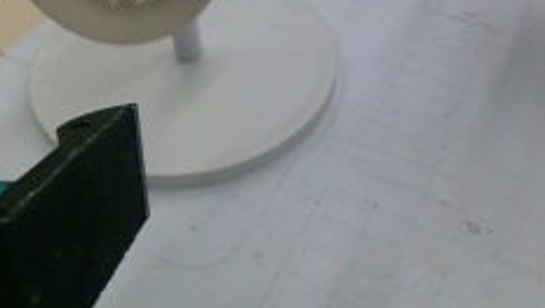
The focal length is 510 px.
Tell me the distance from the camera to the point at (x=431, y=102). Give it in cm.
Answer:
34.3 centimetres
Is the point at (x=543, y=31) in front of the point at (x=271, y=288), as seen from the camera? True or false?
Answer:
False
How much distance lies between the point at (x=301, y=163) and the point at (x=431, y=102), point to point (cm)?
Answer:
10.5 centimetres
